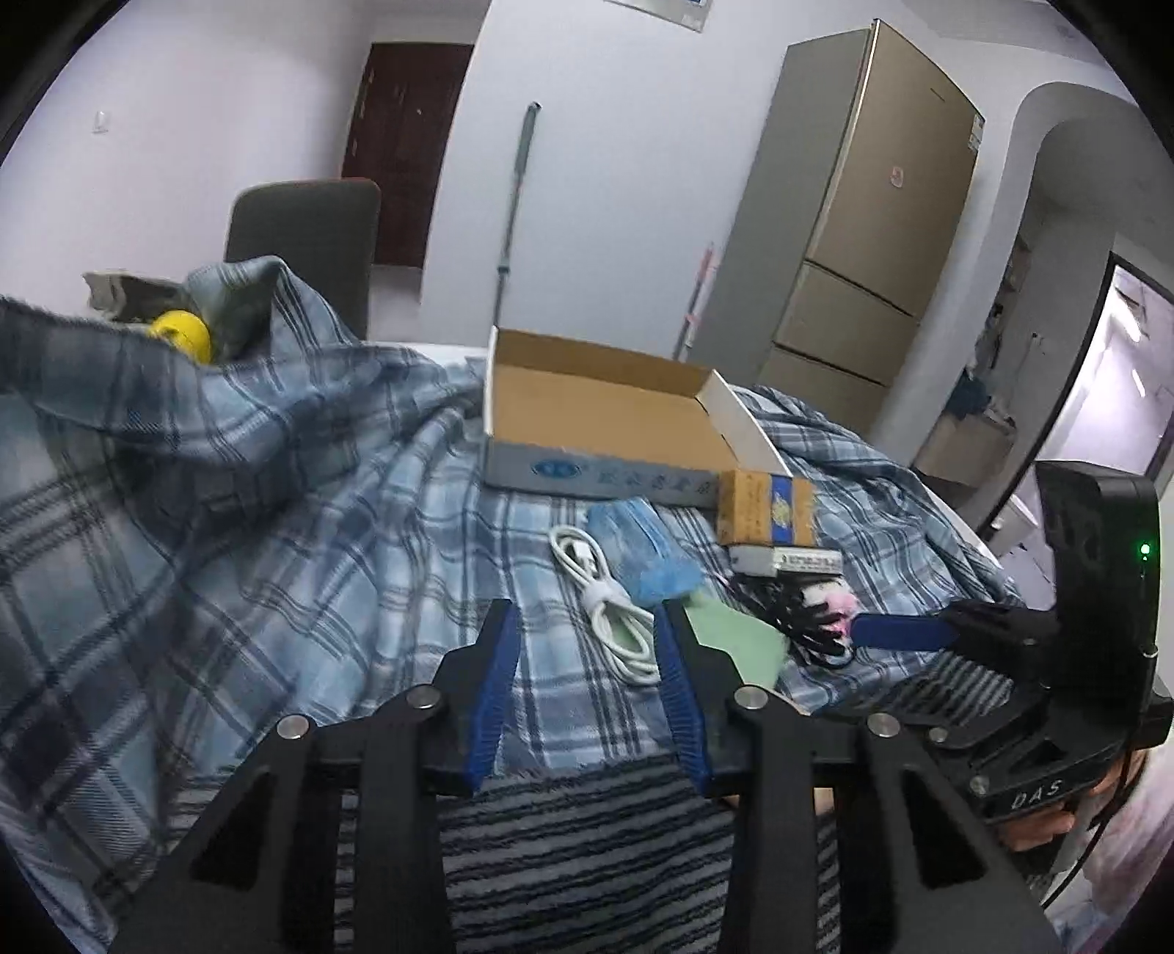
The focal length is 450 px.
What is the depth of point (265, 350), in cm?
21.4
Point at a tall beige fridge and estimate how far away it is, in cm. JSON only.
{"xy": [858, 183], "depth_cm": 78.5}
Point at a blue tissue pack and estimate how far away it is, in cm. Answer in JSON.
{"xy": [646, 558], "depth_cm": 24.7}
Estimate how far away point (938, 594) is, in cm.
33.7
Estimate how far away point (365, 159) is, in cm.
269.9
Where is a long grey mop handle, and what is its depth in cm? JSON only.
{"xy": [532, 111], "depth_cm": 97.2}
